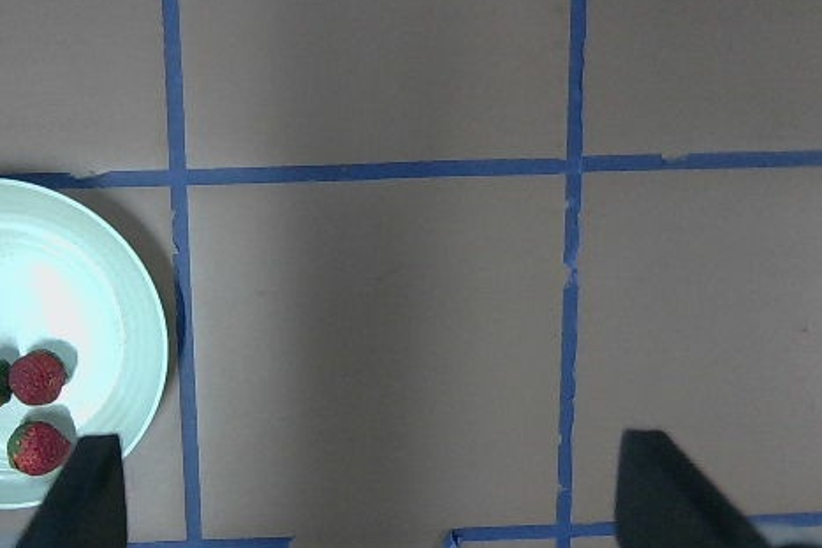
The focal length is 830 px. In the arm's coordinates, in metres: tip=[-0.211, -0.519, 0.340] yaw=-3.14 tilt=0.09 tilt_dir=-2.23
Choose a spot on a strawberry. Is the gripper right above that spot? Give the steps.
Strawberry: at (36, 448)
Going straight down, the gripper lands at: (313, 242)
Error right in the image ≈ -0.162 m
Error up in the image ≈ -0.113 m
Image right, in the arm's axes = (cos(yaw), sin(yaw)) = (cos(-3.14), sin(-3.14)) = (-1.000, -0.002)
Image up, in the arm's axes = (-sin(yaw), cos(yaw)) = (0.002, -1.000)
Move = error right × image right + error up × image up = -0.162 × (-1.000, -0.002) + (-0.113) × (0.002, -1.000) = (0.162, 0.113) m
Goal = tip + move = (-0.211, -0.519) + (0.162, 0.113) = (-0.049, -0.406) m
Length of the move = √(0.162² + 0.113²) = 0.198 m
Lined up (within 0.02 m)? 0.198 ≥ 0.02, so no
